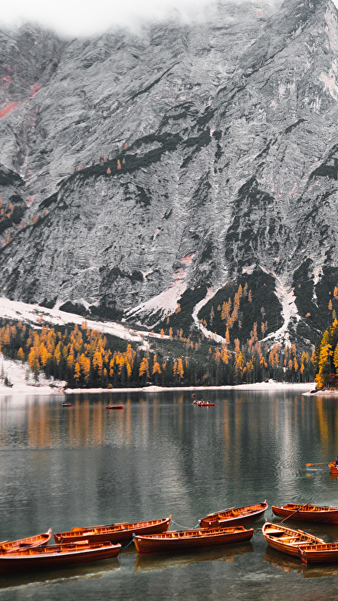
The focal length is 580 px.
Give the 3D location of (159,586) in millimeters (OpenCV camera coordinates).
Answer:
(-661, 18082, 36538)

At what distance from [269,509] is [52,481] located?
2786 cm

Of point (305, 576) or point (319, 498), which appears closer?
point (305, 576)

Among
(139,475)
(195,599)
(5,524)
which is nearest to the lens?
(195,599)

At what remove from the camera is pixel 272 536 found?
44.5m

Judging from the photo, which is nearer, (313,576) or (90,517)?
(313,576)

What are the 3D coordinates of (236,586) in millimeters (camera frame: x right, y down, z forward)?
(4095, 17672, 35902)

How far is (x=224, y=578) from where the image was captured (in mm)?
37513

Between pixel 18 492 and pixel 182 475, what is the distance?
19742 mm

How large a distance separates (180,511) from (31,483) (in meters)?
23.6

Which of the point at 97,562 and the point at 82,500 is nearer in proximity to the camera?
the point at 97,562

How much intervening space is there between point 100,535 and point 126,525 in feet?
7.99

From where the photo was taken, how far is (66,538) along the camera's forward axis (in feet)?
143

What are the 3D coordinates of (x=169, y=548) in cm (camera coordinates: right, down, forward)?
(1, 1848, 4289)

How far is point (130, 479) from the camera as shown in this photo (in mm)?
69890

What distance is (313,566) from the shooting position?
39415 mm

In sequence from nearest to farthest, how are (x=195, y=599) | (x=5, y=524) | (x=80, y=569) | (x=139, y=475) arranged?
(x=195, y=599), (x=80, y=569), (x=5, y=524), (x=139, y=475)

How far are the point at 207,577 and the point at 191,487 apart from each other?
2692 cm

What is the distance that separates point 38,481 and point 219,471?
2251 centimetres

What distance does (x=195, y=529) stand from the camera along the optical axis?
4414 centimetres

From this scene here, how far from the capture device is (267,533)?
44.8m

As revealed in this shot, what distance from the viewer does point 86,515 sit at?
2100 inches

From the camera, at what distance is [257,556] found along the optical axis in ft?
138
